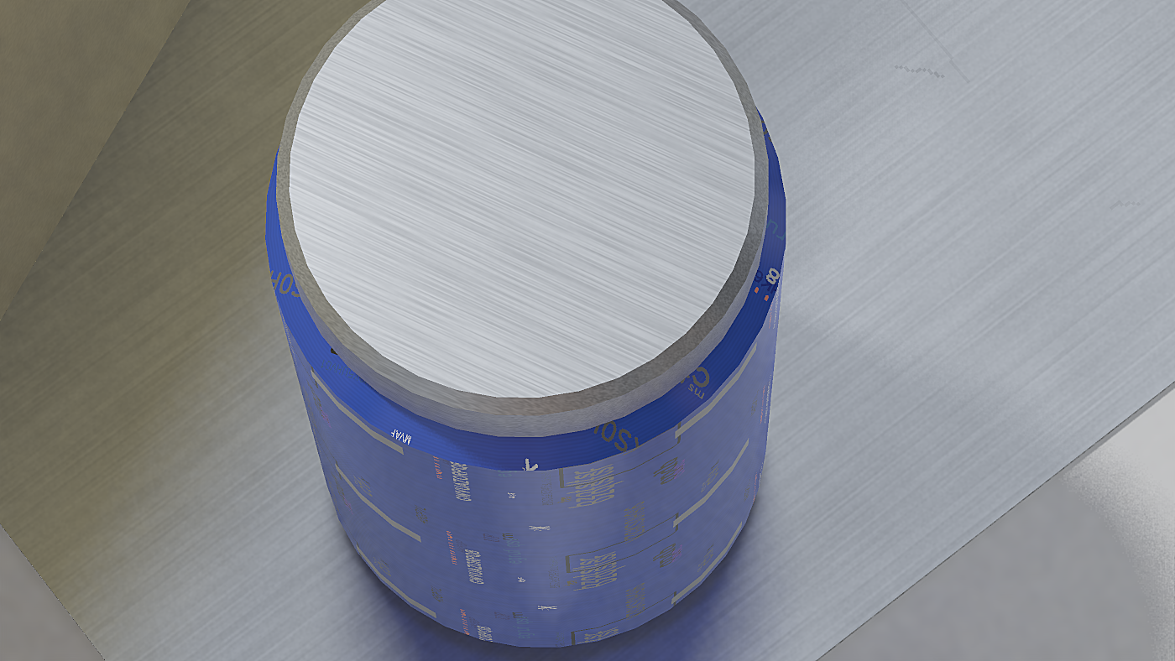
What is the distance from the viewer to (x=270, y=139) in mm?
760

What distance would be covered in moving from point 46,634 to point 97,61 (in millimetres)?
96

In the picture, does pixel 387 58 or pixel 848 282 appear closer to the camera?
pixel 387 58

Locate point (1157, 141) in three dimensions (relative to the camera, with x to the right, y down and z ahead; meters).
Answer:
(0.098, -0.033, 0.757)

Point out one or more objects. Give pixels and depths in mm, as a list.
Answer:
- jar (531, 304): 606 mm

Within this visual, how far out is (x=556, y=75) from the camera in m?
0.616

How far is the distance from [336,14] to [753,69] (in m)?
0.073

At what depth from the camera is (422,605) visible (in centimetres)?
72.2

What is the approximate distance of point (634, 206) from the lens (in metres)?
0.610

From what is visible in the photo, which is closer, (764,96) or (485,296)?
(485,296)

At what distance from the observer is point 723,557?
729 mm

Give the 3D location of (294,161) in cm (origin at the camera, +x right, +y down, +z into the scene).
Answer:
(-4.1, -2.4, 61.2)

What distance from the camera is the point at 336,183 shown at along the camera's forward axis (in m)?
0.611

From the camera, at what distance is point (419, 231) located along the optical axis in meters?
0.609

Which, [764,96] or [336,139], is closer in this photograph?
[336,139]

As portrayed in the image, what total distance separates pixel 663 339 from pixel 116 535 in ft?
0.544

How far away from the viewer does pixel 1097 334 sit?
74.7 centimetres

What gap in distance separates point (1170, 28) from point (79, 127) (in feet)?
0.622
